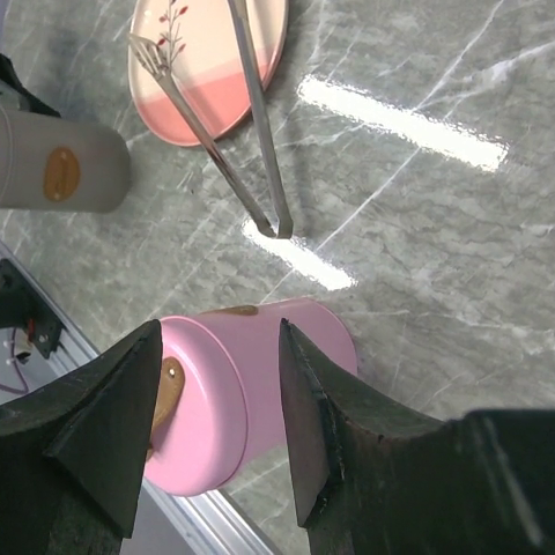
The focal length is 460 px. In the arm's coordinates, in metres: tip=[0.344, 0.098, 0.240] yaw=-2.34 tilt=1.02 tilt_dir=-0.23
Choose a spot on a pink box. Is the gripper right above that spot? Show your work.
Pink box: pixel (237, 394)
Where the gripper would land: (436, 287)
Gap right in the image ≈ -0.060 m
Gap up in the image ≈ -0.053 m
Image right, in the arm's axes = (cos(yaw), sin(yaw)) = (cos(-2.34), sin(-2.34)) = (-0.696, -0.718)
Image up, in the arm's axes = (-sin(yaw), cos(yaw)) = (0.718, -0.696)
Move = gap right × image right + gap up × image up = -0.060 × (-0.696, -0.718) + (-0.053) × (0.718, -0.696) = (0.004, 0.080) m
Goal = tip + move = (0.344, 0.098) + (0.004, 0.080) = (0.348, 0.178) m
Distance to move = √(0.004² + 0.080²) = 0.080 m
Lined up (within 0.02 m)? 0.080 ≥ 0.02, so no
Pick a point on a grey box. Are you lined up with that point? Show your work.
Grey box: pixel (42, 156)
Where the gripper would land: (436, 287)
Gap right in the image ≈ -0.347 m
Gap up in the image ≈ 0.119 m
Image right, in the arm's axes = (cos(yaw), sin(yaw)) = (cos(-2.34), sin(-2.34)) = (-0.696, -0.718)
Image up, in the arm's axes = (-sin(yaw), cos(yaw)) = (0.718, -0.696)
Move = gap right × image right + gap up × image up = -0.347 × (-0.696, -0.718) + 0.119 × (0.718, -0.696) = (0.327, 0.166) m
Goal = tip + move = (0.344, 0.098) + (0.327, 0.166) = (0.671, 0.264) m
Distance to move = √(0.327² + 0.166²) = 0.367 m
Lined up (within 0.02 m)? 0.367 ≥ 0.02, so no
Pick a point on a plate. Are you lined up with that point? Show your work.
Plate: pixel (204, 59)
Where the gripper would land: (436, 287)
Gap right in the image ≈ -0.217 m
Gap up in the image ≈ 0.211 m
Image right, in the arm's axes = (cos(yaw), sin(yaw)) = (cos(-2.34), sin(-2.34)) = (-0.696, -0.718)
Image up, in the arm's axes = (-sin(yaw), cos(yaw)) = (0.718, -0.696)
Move = gap right × image right + gap up × image up = -0.217 × (-0.696, -0.718) + 0.211 × (0.718, -0.696) = (0.303, 0.009) m
Goal = tip + move = (0.344, 0.098) + (0.303, 0.009) = (0.647, 0.107) m
Distance to move = √(0.303² + 0.009²) = 0.303 m
Lined up (within 0.02 m)? 0.303 ≥ 0.02, so no
